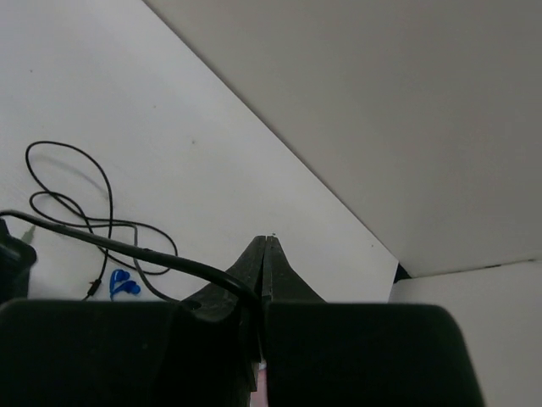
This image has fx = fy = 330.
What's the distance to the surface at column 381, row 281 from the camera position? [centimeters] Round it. It's roughly 74 cm from the lens.
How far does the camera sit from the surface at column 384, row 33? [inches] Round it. It's 17 in away.
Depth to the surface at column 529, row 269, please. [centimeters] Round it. That's 59 cm.
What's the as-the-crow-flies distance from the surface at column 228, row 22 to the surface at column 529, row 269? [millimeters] Somewhere around 676 mm.
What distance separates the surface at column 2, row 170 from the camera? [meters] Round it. It's roughly 0.39 m from the lens.
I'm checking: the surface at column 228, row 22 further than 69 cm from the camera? nope
